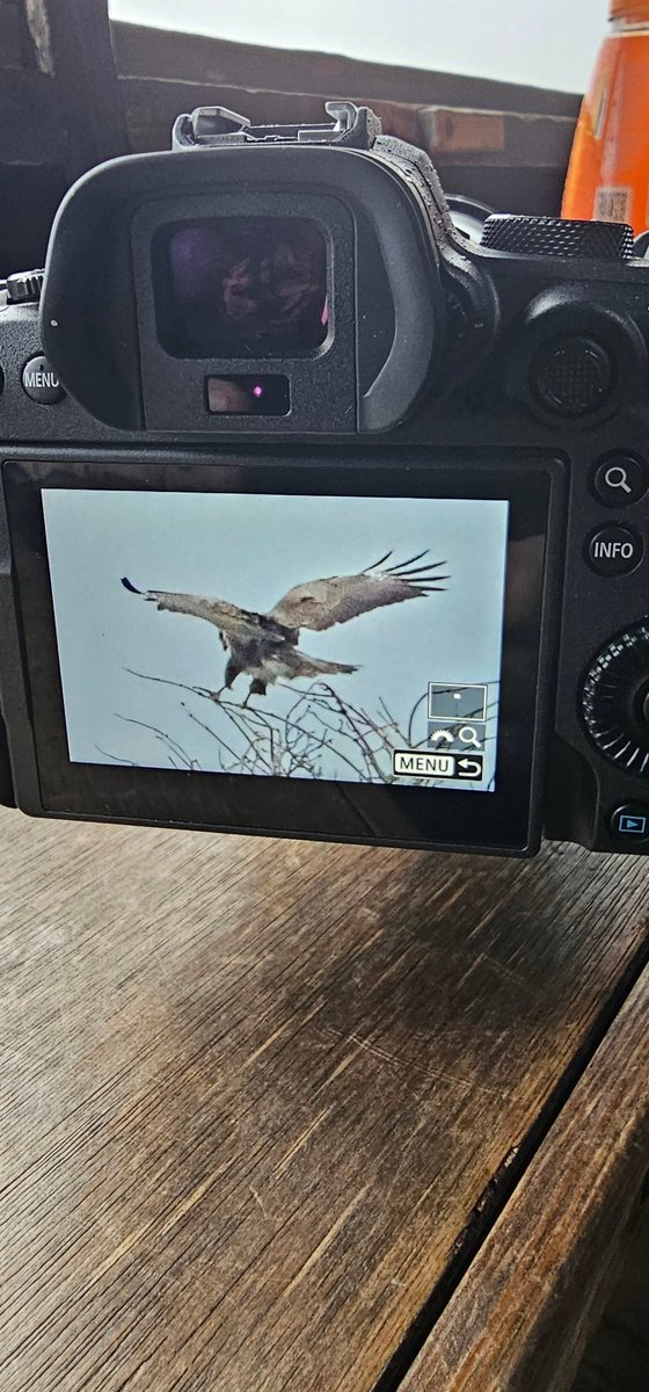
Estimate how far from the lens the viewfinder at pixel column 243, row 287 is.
Along the camera's viewing axis, the viewfinder at pixel column 243, row 287 is 8.6 inches out.

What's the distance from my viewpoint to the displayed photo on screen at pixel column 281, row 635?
Looking through the camera, the displayed photo on screen at pixel column 281, row 635 is about 9.2 inches away.

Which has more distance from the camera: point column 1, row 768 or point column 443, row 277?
In terms of distance to the camera, between point column 443, row 277 and point column 1, row 768 the larger belongs to point column 1, row 768.

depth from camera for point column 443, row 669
The z-distance from the camera to point column 443, row 669 is 9.0 inches.

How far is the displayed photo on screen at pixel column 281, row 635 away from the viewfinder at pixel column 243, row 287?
The distance of the displayed photo on screen at pixel column 281, row 635 from the viewfinder at pixel column 243, row 287 is about 1.9 inches.

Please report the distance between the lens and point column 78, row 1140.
In camera coordinates, point column 78, row 1140 has a depth of 8.1 inches.

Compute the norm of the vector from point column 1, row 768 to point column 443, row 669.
The distance separating point column 1, row 768 and point column 443, row 669 is roughly 2.9 inches.

